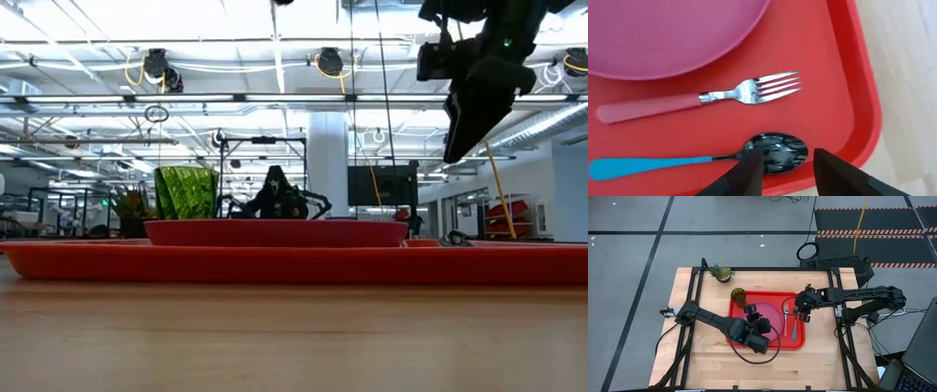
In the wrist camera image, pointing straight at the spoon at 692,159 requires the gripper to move down.
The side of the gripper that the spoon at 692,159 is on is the left.
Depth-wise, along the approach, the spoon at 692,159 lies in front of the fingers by 9 cm.
